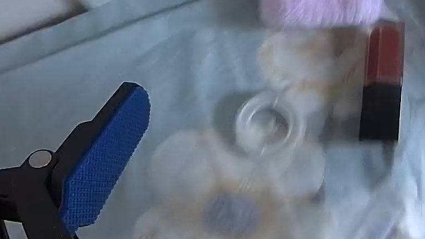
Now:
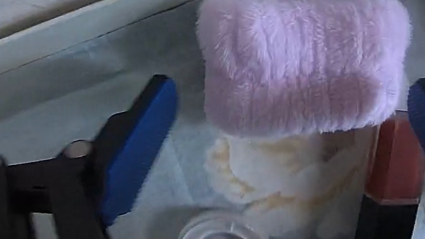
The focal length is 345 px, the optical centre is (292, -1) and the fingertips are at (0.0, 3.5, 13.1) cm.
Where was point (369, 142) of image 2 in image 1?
[364, 45]
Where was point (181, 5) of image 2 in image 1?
out of view
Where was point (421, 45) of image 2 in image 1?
out of view
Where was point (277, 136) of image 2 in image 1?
[306, 34]
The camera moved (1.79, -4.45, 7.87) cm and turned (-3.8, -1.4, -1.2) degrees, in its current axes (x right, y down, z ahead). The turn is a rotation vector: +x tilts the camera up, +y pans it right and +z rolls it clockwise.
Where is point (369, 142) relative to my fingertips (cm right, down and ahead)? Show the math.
In image 1: (364, 45)
Lens distortion: too large to triangulate
Depth by eye ≈ 13.6 cm
Right of the camera ≈ 3.3 cm
Down from the camera ≈ 6.1 cm
From the fingertips = (right, down, depth) - fingertips = (3.3, 6.1, 13.6) - (0.0, 3.5, 13.1) = (3.3, 2.6, 0.5) cm
Between the fingers? no
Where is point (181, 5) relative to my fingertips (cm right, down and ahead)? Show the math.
In image 1: out of view, so can't triangulate
Depth by eye ≈ 13.7 cm
Right of the camera = (x - centre x) × depth / focal length = (181 - 292) × 13.7 / 345 = -4.4 cm
Down from the camera = (y - centre y) × depth / focal length = (5 - (-1)) × 13.7 / 345 = 0.2 cm
From the fingertips = (right, down, depth) - fingertips = (-4.4, 0.2, 13.7) - (0.0, 3.5, 13.1) = (-4.4, -3.3, 0.6) cm
Between the fingers? no
